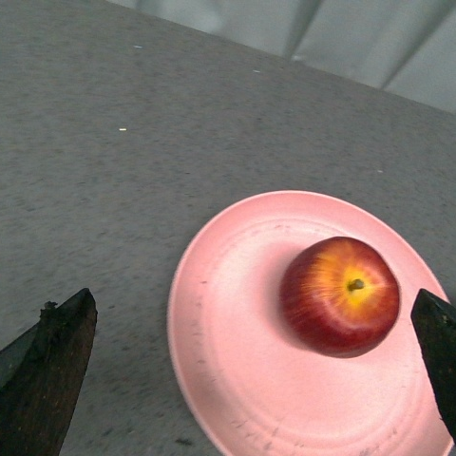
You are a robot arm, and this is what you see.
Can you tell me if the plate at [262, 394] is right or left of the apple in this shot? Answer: left
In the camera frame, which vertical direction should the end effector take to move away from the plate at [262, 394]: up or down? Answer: up
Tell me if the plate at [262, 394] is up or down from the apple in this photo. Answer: down
